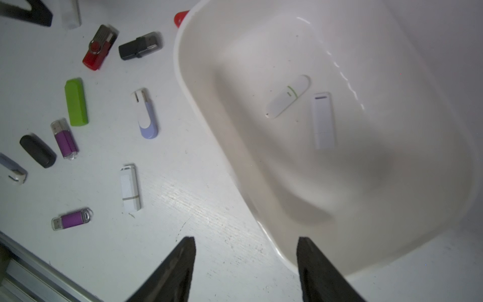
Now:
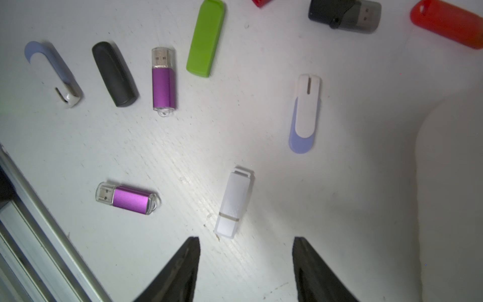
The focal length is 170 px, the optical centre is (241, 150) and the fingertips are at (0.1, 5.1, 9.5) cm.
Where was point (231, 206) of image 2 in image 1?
[127, 190]
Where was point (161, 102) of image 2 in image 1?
[67, 152]
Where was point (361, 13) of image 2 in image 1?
[147, 42]
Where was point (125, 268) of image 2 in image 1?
[89, 266]
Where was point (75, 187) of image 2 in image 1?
[41, 229]
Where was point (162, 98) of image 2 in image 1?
[67, 149]
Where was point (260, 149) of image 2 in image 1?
[132, 148]
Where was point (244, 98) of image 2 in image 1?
[111, 123]
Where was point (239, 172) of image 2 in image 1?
[124, 168]
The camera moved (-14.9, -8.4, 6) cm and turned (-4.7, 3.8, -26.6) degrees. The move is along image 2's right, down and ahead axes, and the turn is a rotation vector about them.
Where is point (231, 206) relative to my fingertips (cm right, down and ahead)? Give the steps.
Same point in image 1: (127, 190)
Lens distortion: small
With the camera's turn undone = (127, 190) rotated by (4.7, -3.8, 26.6) degrees = (108, 118)
Disparity in x = 108 - 231 = -123 px
Pixels from centre = 108 - 241 = -133 px
Depth = (focal length × move right - pixels from centre × move ahead) / disparity = (170 × (-14.9) - (-133) × 6) / (-123) = (-2533 - (-798)) / (-123) = -1735 / (-123) = 14.1 cm
Right of the camera ≈ -0.8 cm
Down from the camera ≈ 4.3 cm
From the fingertips = (right, down, depth) - fingertips = (-0.8, 4.3, 14.1) - (0.1, 5.1, 9.5) = (-0.9, -0.8, 4.6) cm
Between the fingers? no
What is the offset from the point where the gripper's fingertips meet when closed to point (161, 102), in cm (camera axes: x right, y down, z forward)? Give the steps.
Same point in image 1: (67, 152)
Lens distortion: small
With the camera's turn undone = (67, 152) rotated by (4.7, -3.8, 26.6) degrees = (61, 50)
Disparity in x = 61 - 161 = -100 px
Pixels from centre = 61 - 241 = -180 px
Depth = (focal length × move right - pixels from centre × move ahead) / disparity = (170 × (-14.9) - (-180) × 6) / (-100) = (-2533 - (-1080)) / (-100) = -1453 / (-100) = 14.5 cm
Right of the camera ≈ -6.9 cm
Down from the camera ≈ -3.8 cm
From the fingertips = (right, down, depth) - fingertips = (-6.9, -3.8, 14.5) - (0.1, 5.1, 9.5) = (-7.0, -8.9, 5.0) cm
Between the fingers? no
